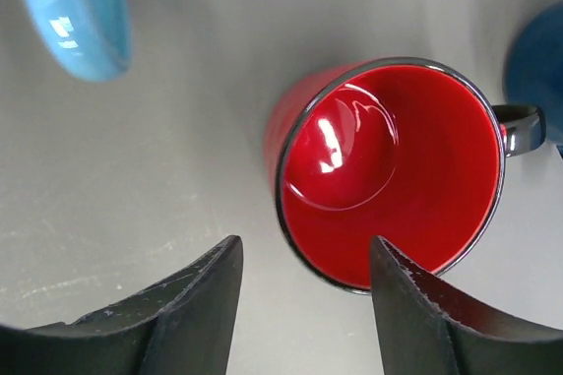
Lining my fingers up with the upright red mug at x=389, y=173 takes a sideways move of 48mm to the right.
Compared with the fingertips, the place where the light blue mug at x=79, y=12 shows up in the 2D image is higher.
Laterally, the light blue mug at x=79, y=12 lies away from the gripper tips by 59mm to the left.
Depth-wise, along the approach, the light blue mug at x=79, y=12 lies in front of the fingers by 21mm.
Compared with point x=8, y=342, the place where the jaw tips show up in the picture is higher.
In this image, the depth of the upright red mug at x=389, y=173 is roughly 228mm.
